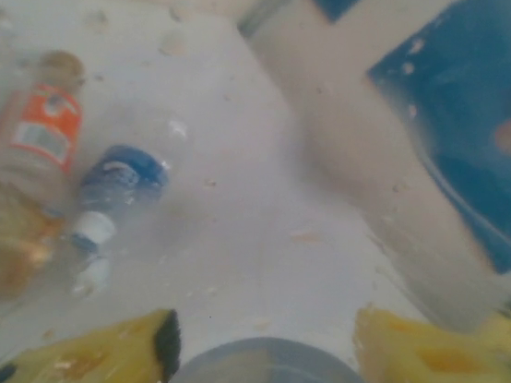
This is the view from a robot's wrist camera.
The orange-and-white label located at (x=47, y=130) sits 0.269 meters from the camera.
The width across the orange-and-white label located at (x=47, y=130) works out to 0.044 meters.
